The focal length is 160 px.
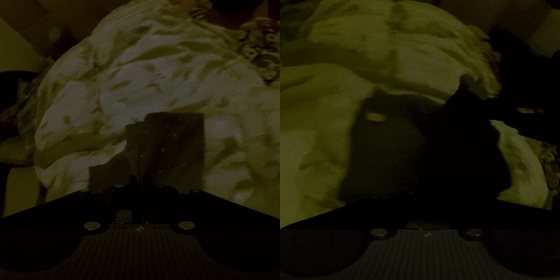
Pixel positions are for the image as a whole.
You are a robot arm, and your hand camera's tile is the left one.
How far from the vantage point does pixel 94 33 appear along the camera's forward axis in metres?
0.498

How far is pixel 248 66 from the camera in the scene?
0.920ft

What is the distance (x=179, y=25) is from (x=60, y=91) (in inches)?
14.91

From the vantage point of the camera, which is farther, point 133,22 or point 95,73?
point 95,73

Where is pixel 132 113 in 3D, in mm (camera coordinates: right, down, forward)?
(-15, -55, 332)

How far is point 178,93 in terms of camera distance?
0.995 ft

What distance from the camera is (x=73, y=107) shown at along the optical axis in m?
0.382

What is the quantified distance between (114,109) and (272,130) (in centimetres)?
31.4

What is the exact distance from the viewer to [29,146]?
0.583 meters

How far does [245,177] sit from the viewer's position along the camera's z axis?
192 mm

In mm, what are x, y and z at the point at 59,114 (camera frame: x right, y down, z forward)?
(-212, -67, 385)

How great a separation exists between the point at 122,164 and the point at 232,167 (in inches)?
7.18

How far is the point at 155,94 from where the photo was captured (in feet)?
1.045

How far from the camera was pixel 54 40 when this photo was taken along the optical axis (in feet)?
3.634

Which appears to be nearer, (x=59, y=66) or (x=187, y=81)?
(x=187, y=81)

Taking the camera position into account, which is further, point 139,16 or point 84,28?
point 84,28

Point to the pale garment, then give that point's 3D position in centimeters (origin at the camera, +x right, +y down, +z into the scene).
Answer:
(157,71), at (3.7, -14.9, 32.8)

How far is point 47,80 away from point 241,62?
0.605m
